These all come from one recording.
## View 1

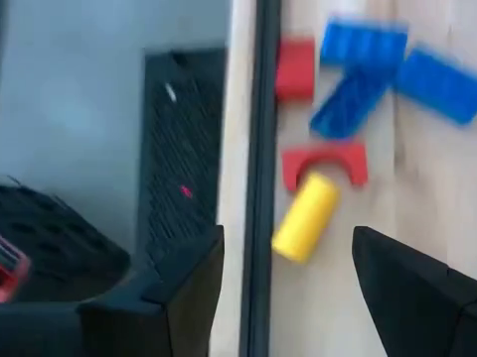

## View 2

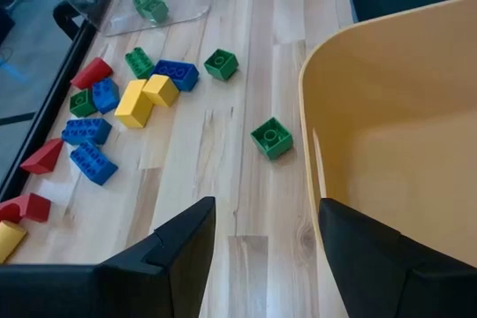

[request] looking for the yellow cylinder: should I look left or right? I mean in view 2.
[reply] left
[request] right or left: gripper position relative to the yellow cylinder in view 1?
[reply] left
